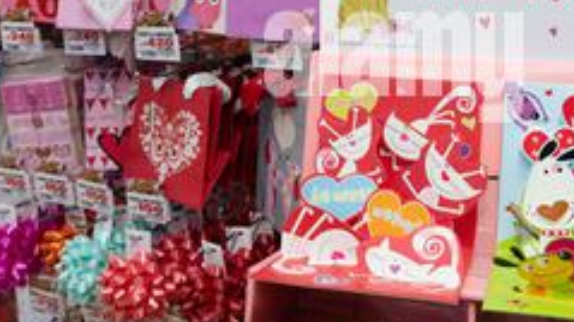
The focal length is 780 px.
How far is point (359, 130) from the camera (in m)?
0.799
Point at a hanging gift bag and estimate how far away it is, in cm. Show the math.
Position in the image: (176, 138)
Opposite edges: (171, 200), (178, 80)
Span in the image = √((178 − 171)² + (200 − 80)²) = 120 px
Actual span ≈ 15.3 cm
Distance from the camera = focal length × actual span / span in the image = 780 × 15.3 / 120 = 99.5 cm
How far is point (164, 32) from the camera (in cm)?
99.7
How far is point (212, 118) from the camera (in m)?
0.976
